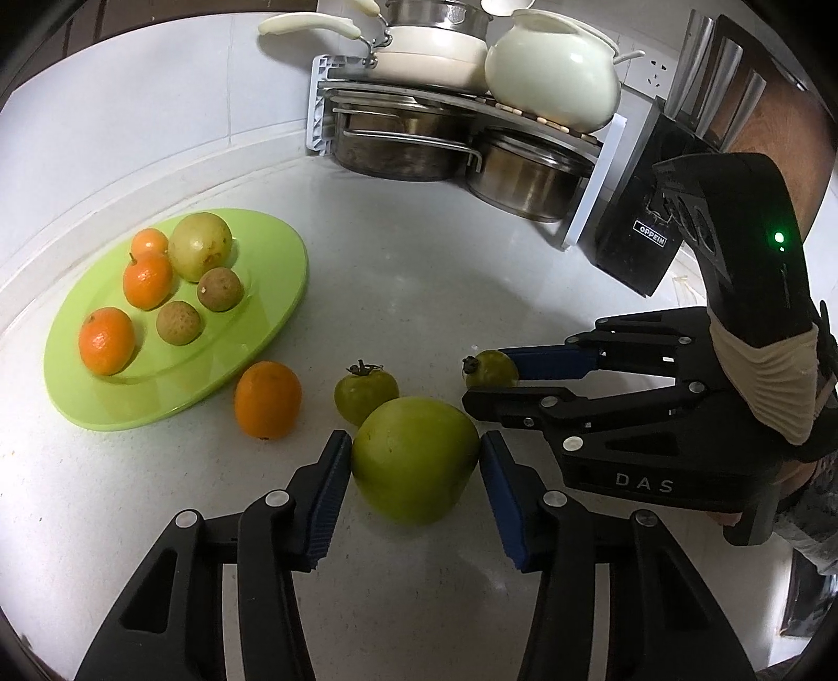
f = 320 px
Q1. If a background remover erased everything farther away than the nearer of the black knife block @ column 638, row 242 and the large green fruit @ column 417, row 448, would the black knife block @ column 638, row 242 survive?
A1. no

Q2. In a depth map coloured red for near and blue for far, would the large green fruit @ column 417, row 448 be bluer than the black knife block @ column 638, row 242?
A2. no

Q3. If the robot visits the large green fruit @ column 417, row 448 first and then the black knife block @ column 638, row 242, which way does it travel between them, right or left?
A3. right

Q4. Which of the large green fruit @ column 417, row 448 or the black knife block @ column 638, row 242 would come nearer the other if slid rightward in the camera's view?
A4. the large green fruit

